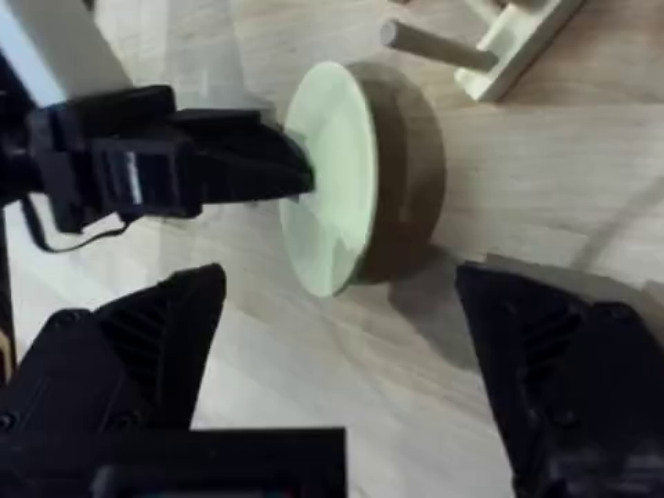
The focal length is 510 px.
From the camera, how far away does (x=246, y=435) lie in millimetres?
107

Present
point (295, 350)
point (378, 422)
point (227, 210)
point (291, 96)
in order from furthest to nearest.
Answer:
point (227, 210) > point (295, 350) > point (291, 96) > point (378, 422)

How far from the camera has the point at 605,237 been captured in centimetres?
18.0

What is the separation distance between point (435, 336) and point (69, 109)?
0.192 metres

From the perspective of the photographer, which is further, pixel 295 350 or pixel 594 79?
pixel 295 350

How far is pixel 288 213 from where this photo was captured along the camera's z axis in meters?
0.291

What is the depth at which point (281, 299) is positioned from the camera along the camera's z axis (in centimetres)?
32.4

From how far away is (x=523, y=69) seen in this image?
0.192 m

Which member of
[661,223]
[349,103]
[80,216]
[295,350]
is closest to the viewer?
[661,223]

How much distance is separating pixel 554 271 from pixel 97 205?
0.202 meters

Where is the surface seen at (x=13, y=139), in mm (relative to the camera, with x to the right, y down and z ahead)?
(-163, -56, 259)

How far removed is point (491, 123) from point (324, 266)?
0.102 m

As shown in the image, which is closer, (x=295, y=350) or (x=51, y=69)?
(x=51, y=69)

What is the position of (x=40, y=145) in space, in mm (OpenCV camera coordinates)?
(-130, -46, 227)

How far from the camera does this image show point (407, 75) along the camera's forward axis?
9.17 inches

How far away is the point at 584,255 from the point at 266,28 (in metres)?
0.223

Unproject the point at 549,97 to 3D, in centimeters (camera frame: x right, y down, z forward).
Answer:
(8.2, -5.7, 18.8)

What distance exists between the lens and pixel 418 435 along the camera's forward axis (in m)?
0.254

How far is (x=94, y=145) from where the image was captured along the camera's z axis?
0.731 ft

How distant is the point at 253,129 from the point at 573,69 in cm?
15.8

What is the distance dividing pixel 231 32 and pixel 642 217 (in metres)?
0.268

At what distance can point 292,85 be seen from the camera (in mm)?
292
